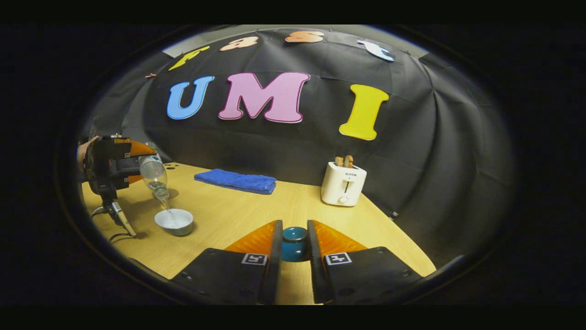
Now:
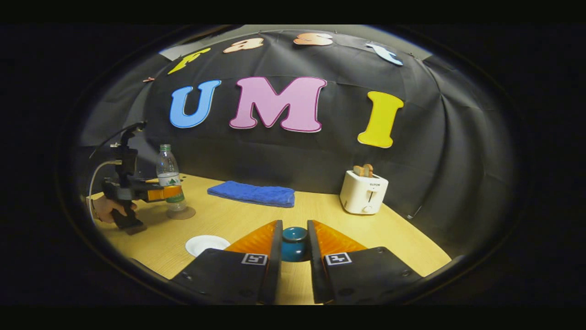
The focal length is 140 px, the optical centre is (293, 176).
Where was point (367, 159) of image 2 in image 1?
[349, 151]
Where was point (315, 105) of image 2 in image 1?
[297, 97]
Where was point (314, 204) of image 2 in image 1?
[293, 193]
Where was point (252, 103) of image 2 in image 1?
[240, 96]
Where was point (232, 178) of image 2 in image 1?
[219, 166]
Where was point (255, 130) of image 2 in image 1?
[240, 121]
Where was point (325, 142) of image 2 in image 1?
[307, 133]
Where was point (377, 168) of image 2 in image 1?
[361, 161]
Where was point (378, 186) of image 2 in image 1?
[354, 176]
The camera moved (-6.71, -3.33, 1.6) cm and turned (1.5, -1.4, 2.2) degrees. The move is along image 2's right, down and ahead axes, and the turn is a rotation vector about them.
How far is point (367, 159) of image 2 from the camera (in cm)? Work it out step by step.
Same point in image 1: (349, 151)
Lens distortion: too large to triangulate
Depth: about 52.4 cm
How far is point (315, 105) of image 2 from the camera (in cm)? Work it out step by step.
Same point in image 1: (297, 97)
Lens distortion: too large to triangulate
Depth: about 45.1 cm
